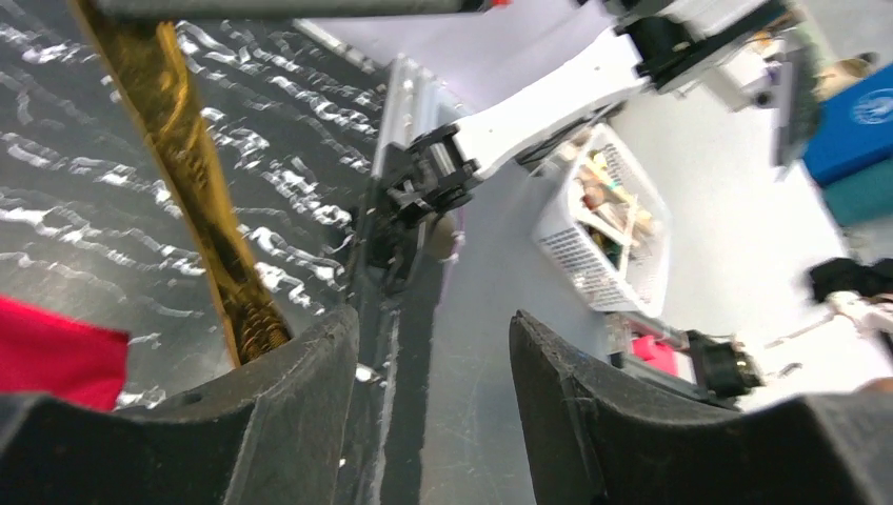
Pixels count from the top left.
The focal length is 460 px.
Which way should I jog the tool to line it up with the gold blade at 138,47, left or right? left
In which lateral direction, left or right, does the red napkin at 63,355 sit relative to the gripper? left
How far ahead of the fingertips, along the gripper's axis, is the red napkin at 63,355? 68 millimetres
